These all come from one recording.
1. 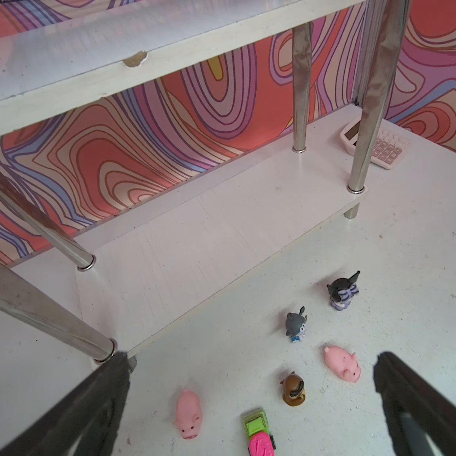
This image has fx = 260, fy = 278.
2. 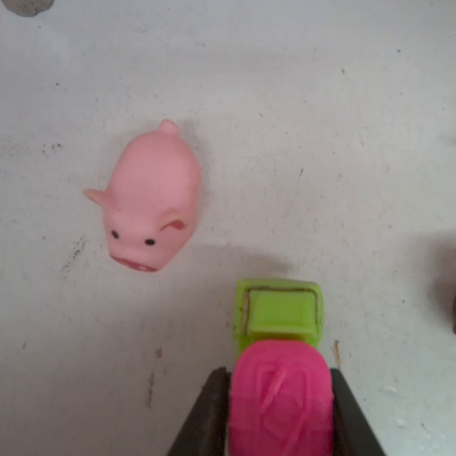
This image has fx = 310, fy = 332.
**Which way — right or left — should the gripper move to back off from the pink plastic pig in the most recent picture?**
right

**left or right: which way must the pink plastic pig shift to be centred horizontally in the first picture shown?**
left

